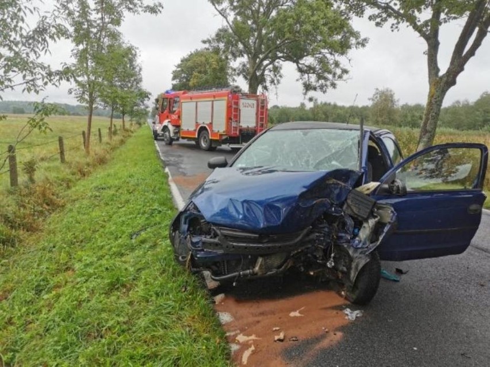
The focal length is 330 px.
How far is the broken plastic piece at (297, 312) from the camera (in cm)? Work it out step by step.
Edge pixels: (288, 314), (304, 308)
Physical size ≈ 14.5 cm
Size in pixels = √((304 - 288)² + (314 - 308)²) = 17 px
Distance from the camera = focal length × physical size / size in pixels = 330 × 14.5 / 17 = 281.5 cm
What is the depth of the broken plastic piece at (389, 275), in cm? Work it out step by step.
Edge pixels: (381, 272), (399, 280)
Physical size ≈ 21.6 cm
Size in pixels = √((399 - 381)² + (280 - 272)²) = 20 px
Distance from the camera = focal length × physical size / size in pixels = 330 × 21.6 / 20 = 356.4 cm
